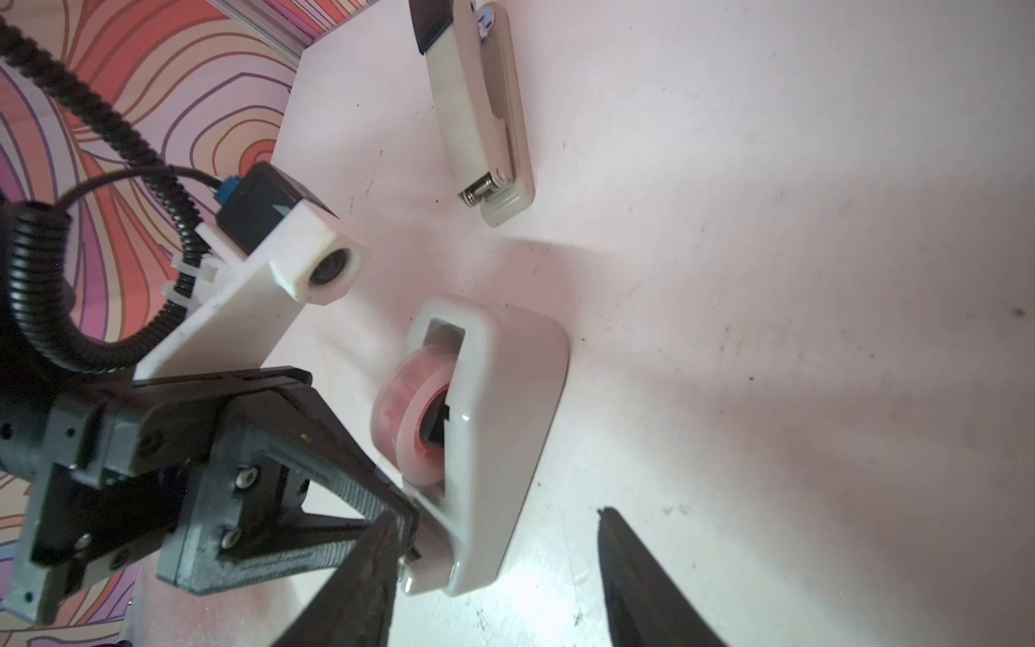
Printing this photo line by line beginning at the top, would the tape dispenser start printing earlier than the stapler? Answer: no
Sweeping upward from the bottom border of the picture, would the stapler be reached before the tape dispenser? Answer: no
